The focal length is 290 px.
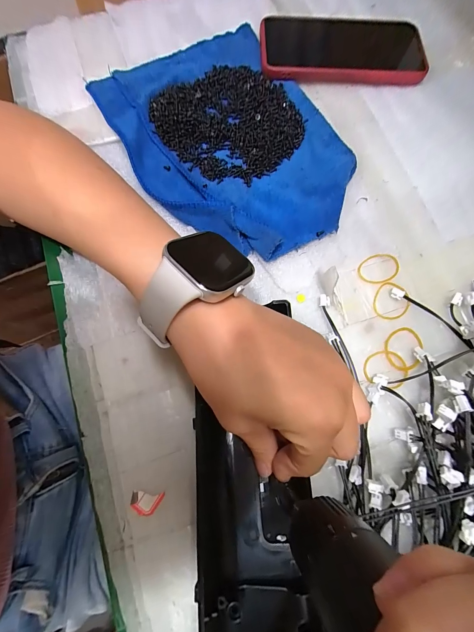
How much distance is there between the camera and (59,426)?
0.341m

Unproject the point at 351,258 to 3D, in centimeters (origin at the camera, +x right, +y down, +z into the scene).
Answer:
(9.4, -4.7, 23.5)

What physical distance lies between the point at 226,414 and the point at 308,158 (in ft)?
0.752

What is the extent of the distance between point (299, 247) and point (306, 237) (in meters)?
0.010

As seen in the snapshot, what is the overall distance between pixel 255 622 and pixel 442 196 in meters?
0.345

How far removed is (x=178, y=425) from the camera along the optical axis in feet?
0.668

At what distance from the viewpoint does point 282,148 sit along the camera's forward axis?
253 mm

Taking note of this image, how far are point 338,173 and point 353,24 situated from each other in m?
0.189

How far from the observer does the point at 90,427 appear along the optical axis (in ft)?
0.675

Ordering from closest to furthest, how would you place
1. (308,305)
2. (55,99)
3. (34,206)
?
1. (34,206)
2. (308,305)
3. (55,99)

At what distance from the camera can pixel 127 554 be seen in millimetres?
186

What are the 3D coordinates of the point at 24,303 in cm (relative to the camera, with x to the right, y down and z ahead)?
(-41.8, -2.5, 56.9)

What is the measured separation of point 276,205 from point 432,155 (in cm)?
15.8

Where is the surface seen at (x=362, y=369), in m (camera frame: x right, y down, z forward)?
(0.093, 0.040, 0.214)

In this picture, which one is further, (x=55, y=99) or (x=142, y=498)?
(x=55, y=99)

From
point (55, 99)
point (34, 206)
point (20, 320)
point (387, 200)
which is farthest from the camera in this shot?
point (20, 320)

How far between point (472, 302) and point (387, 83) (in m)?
0.228

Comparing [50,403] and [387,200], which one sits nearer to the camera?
[387,200]

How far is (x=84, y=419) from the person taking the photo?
0.207 meters

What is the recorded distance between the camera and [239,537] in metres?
0.187

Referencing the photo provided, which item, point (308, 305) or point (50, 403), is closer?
point (308, 305)

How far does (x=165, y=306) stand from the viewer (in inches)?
5.59

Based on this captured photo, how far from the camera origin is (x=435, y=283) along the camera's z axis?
0.234 metres
